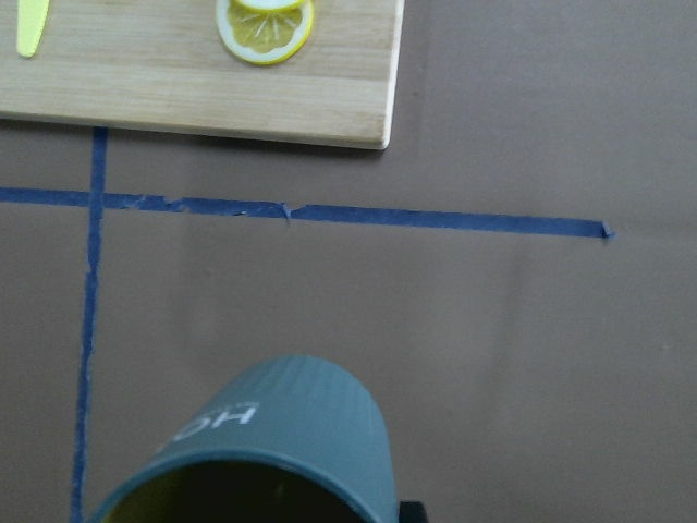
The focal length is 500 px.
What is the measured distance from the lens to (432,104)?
0.985 feet

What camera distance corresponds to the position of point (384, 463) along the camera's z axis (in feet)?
0.456

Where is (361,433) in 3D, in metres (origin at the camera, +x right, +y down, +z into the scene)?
(0.003, 0.047, 0.138)

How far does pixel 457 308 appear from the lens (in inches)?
11.77

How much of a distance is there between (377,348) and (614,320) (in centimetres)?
13.7

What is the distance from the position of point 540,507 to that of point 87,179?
346mm

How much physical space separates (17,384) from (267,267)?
188 millimetres

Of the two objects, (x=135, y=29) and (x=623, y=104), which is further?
(x=135, y=29)

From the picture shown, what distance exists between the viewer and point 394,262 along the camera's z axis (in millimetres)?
304

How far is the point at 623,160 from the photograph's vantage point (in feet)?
0.943

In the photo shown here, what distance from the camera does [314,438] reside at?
0.123 metres

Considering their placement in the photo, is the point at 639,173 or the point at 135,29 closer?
the point at 639,173

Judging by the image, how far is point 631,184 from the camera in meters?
0.287

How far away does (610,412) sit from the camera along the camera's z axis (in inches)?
11.35

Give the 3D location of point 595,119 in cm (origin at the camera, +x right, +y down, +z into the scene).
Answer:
(14.1, -8.1, 28.9)

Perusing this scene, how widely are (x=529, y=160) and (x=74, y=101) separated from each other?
0.280 meters

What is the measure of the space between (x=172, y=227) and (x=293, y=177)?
84 millimetres

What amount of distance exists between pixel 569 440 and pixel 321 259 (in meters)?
0.179

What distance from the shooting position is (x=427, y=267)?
0.989 ft

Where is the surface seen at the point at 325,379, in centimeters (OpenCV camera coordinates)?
(-0.8, 3.8, 15.9)
